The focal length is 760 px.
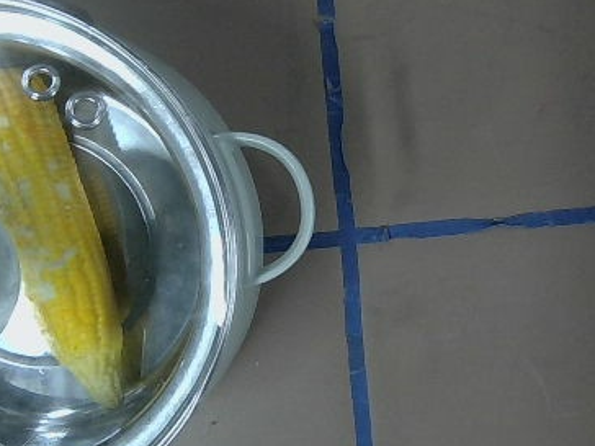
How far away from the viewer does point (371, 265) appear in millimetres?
465

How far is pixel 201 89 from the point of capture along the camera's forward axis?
46.1cm

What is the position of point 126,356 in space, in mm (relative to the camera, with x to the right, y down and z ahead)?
(-91, 72, 404)

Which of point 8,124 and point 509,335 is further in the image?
point 509,335

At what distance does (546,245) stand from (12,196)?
0.305 meters

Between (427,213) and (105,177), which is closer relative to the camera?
(105,177)

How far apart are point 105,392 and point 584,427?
0.288 m

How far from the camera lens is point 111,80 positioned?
1.123 feet

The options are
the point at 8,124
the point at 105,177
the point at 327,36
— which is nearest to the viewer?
the point at 8,124

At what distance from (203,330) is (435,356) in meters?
0.181

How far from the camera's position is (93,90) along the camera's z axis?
0.386 m

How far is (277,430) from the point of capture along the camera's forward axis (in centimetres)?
47.1

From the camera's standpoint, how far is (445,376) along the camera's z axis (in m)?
0.467

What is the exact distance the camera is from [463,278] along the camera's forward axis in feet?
1.522

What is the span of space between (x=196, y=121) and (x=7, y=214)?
4.44 inches

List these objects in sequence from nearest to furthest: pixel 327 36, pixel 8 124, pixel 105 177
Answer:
pixel 8 124 → pixel 105 177 → pixel 327 36

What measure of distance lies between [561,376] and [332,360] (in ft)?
0.460

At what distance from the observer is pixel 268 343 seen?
46.8cm

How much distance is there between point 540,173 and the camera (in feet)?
1.508

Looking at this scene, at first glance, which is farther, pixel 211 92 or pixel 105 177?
pixel 211 92

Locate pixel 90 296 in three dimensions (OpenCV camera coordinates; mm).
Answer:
(-105, 37, 384)

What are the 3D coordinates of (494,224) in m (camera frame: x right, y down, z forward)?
(0.119, 0.001, 0.462)

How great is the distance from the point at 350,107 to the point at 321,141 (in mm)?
27
